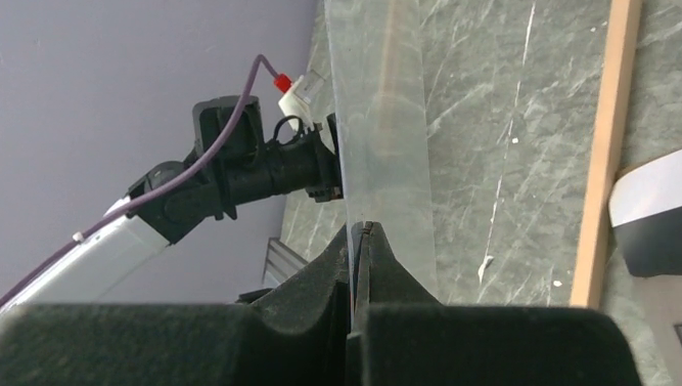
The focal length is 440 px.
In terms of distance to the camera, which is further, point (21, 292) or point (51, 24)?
point (51, 24)

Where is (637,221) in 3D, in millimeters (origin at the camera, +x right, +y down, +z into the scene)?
(230, 23, 325)

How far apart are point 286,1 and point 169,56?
242 mm

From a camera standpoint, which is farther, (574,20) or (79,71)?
(79,71)

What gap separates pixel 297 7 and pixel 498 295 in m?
0.664

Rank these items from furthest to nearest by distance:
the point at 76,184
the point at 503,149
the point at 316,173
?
the point at 76,184, the point at 316,173, the point at 503,149

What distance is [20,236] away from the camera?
0.720 m

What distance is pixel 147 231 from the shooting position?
465 mm

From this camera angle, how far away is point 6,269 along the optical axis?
720 millimetres

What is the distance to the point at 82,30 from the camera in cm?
69.9

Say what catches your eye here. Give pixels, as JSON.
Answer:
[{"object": "clear sheet", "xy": [378, 82]}]

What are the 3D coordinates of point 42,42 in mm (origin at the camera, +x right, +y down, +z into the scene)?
(-439, -223, 680)

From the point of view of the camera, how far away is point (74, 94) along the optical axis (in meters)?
0.712

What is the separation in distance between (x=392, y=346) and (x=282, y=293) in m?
0.057

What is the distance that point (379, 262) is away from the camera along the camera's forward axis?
0.102 meters

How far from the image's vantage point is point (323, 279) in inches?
3.64

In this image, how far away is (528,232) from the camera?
412mm

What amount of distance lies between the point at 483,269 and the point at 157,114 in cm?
59.6
